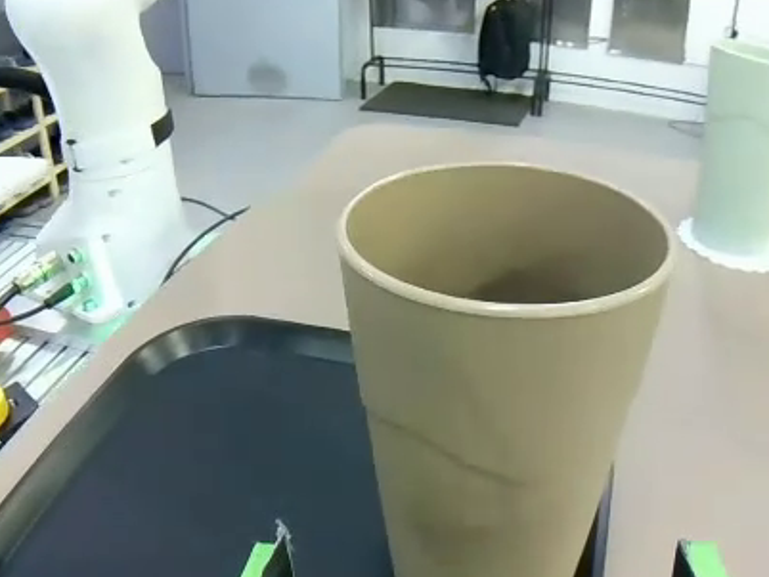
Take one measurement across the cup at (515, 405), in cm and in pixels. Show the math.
Real size ~ 7.1 cm
Endpoints: (369, 427), (638, 387)
Apparent size = sqrt((638 - 369)**2 + (427 - 387)**2) = 272 px
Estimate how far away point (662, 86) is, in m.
3.590
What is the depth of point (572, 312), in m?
0.139
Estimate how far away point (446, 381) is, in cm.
15.1
